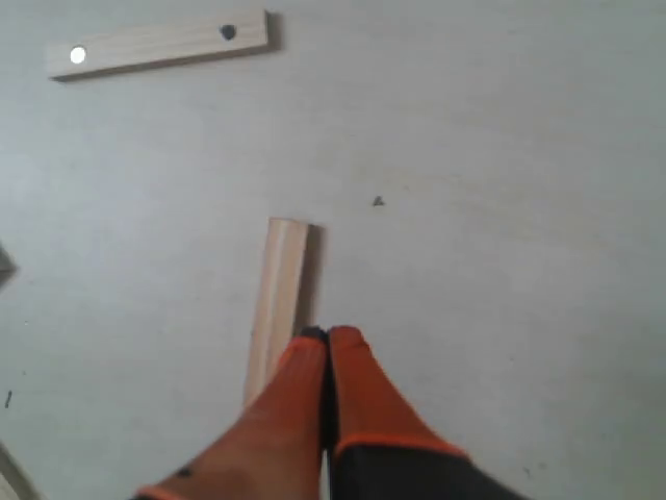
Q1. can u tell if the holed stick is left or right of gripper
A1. Confirmed: left.

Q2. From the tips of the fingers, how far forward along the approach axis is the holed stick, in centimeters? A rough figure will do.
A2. Roughly 15cm ahead of the tips.

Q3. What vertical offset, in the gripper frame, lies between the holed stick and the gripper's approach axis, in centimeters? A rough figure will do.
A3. The holed stick is 7cm up.

